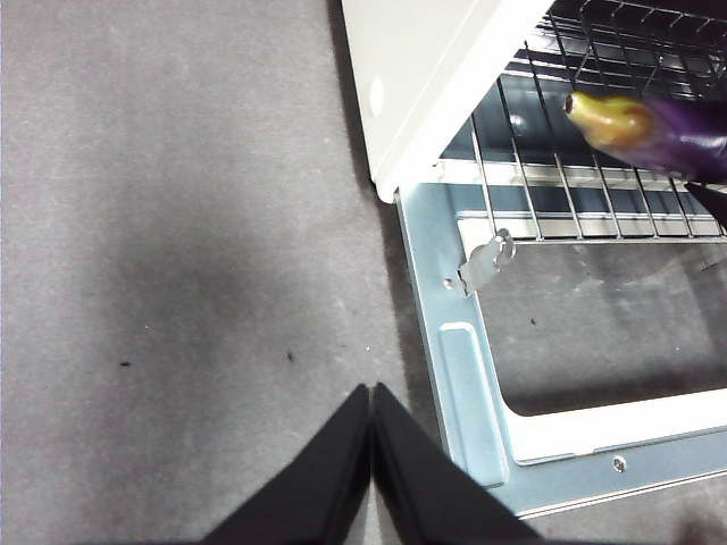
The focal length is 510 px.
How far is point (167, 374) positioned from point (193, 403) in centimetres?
1.8

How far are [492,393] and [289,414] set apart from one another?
0.316 ft

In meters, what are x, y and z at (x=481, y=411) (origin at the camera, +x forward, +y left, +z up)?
(0.231, -0.049, -0.062)

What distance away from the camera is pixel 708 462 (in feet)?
0.84

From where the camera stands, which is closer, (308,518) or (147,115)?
(308,518)

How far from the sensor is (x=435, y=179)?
0.28 m

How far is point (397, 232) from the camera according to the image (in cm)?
30.8

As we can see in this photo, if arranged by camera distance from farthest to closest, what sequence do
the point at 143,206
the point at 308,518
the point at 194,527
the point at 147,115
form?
1. the point at 147,115
2. the point at 143,206
3. the point at 194,527
4. the point at 308,518

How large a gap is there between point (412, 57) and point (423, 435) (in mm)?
185

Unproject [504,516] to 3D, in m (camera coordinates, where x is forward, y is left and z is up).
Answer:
(0.068, -0.017, -0.032)

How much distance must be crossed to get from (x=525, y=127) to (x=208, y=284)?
8.66 inches

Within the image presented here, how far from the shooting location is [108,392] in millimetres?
228

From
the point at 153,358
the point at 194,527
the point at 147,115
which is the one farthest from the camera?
the point at 147,115

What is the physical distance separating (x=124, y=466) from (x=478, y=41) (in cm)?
22.0

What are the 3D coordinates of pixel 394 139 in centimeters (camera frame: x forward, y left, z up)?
(25.1, -1.1, 6.5)

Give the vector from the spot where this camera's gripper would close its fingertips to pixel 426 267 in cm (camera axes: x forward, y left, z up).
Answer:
(13.0, -2.6, 3.2)

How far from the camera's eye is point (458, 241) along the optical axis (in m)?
0.27

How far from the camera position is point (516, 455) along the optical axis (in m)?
0.23

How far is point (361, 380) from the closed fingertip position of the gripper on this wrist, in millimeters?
145

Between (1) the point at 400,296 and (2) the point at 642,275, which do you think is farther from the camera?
(2) the point at 642,275

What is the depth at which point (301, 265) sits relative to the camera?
281mm

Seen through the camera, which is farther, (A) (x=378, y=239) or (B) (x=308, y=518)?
(A) (x=378, y=239)

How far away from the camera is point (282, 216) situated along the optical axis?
0.29m

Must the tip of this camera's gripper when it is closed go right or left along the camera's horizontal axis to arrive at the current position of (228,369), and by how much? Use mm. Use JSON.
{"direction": "left", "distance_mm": 70}

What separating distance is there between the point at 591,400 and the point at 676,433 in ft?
0.17

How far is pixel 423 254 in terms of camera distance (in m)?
0.26

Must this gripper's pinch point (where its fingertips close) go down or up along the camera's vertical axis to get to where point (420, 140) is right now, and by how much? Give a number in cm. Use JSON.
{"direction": "up", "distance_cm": 9.1}
